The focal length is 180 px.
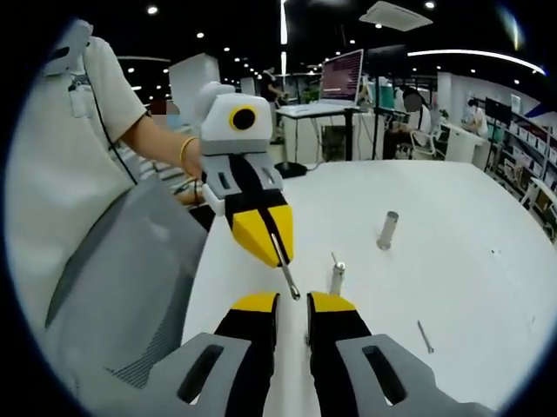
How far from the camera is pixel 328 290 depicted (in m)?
0.226

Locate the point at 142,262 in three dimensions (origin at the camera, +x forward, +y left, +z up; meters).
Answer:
(0.205, 0.217, -0.076)

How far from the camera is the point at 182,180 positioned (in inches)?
32.22

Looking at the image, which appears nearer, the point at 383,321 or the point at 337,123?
the point at 383,321

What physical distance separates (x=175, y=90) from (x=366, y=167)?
4.446m

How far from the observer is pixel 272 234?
0.445 ft

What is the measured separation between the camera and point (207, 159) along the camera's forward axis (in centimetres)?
16.8

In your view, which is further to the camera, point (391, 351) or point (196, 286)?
point (196, 286)

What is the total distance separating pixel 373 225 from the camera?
1.050 feet

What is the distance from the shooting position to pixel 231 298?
22.5cm

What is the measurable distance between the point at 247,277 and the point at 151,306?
0.529 ft

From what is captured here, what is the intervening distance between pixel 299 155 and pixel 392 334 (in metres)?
2.076

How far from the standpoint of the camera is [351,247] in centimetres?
28.5

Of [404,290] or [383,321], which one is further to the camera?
[404,290]

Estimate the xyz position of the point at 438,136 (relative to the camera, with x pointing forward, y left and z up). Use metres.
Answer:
(2.350, -2.793, 1.405)

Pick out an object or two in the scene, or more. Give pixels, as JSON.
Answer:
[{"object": "thin cotter pin", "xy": [286, 273]}]

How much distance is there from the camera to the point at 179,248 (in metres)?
0.286

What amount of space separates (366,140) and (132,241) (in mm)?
2191
